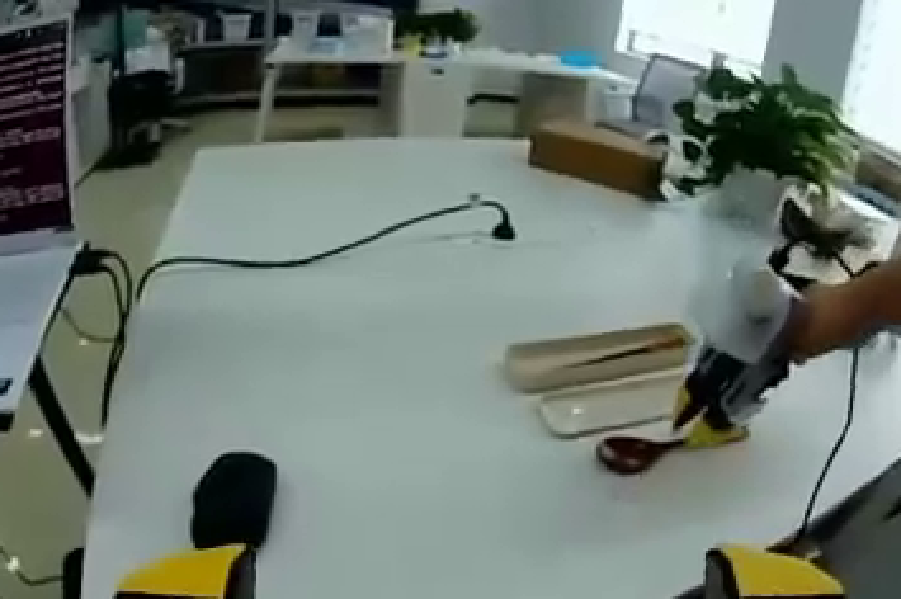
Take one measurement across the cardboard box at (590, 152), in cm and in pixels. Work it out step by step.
Real size: about 29.7 cm
Endpoints: (534, 137), (661, 173)
Apparent size = sqrt((661 - 534)^2 + (173 - 137)^2) = 132 px
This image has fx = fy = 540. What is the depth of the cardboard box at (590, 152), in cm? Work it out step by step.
Depth = focal length * real size / apparent size = 540 * 29.7 / 132 = 121.5 cm
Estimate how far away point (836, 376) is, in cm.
63.4
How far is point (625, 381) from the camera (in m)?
0.573
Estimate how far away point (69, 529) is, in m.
1.049
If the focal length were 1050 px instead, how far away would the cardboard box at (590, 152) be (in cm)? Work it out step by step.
Depth = focal length * real size / apparent size = 1050 * 29.7 / 132 = 236.2 cm
